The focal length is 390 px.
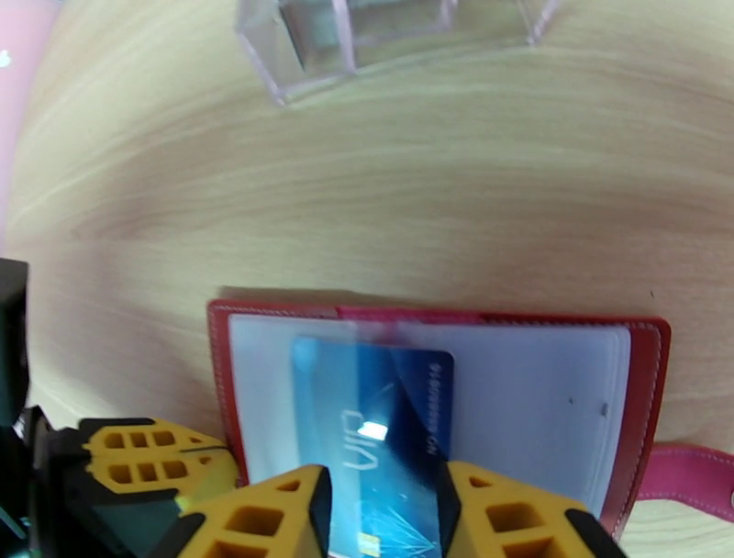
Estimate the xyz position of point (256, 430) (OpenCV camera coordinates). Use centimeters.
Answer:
(-4.7, 5.4, 13.5)

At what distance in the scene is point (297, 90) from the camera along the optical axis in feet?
0.41

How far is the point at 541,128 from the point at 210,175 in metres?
0.12

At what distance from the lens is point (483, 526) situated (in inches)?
2.36

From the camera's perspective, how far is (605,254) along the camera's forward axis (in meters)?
0.09

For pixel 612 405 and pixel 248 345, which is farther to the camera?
pixel 248 345

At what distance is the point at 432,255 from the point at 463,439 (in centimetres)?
5.5

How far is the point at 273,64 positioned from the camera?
0.419 feet

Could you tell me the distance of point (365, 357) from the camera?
4.43 inches

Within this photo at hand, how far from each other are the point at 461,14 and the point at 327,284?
104 millimetres

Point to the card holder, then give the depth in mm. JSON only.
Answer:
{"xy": [651, 405], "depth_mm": 87}

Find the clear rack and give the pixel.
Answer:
(385, 38)

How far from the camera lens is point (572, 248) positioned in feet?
0.32

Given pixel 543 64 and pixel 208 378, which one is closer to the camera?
pixel 543 64

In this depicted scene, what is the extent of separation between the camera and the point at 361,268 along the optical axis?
0.397 feet

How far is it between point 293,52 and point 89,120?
19.0cm

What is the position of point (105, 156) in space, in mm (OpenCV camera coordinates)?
(-168, -81, 179)

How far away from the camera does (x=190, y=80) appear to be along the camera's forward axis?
14.7 cm
